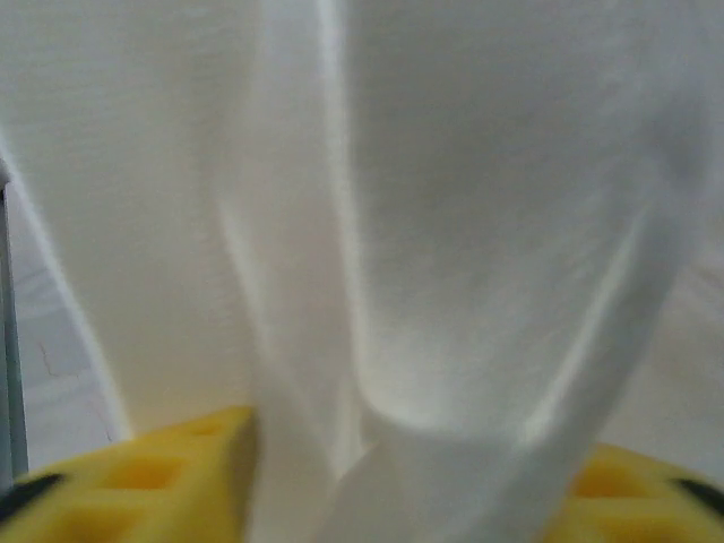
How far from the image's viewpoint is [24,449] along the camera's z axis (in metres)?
0.291

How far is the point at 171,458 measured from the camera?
0.236 ft

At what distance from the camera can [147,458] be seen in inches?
2.83

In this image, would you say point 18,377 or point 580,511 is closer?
point 580,511

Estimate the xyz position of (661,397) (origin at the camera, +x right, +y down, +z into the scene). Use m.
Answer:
(0.153, 0.064, 0.223)

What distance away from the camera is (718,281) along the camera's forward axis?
25.2 centimetres

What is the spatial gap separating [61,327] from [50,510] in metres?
0.353

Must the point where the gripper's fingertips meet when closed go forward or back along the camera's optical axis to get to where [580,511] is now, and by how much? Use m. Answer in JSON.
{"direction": "back", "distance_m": 0.036}

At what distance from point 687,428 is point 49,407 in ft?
1.271

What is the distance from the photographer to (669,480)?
65mm

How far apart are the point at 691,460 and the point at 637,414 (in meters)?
0.027

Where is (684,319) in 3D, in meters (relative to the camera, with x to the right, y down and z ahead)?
(0.180, 0.027, 0.244)

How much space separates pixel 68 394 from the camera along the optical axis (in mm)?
310

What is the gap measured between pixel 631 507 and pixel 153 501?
0.064 meters

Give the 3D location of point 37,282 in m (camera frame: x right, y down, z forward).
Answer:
(-0.285, 0.009, 0.390)

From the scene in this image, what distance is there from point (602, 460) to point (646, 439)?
0.182 meters

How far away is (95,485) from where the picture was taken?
6.2 centimetres

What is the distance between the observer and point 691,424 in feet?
0.701

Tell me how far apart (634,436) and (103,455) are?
0.766 feet

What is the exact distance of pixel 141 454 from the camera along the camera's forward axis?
0.072 m

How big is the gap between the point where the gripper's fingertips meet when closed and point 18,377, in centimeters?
35.1
